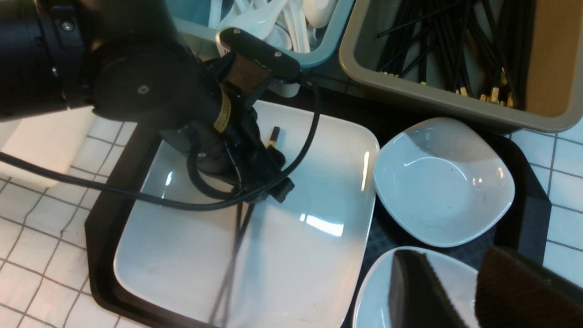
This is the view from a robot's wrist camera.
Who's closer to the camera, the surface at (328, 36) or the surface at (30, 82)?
surface at (30, 82)
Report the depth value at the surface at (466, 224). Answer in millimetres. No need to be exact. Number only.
417
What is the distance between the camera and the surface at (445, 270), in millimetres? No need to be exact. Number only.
398
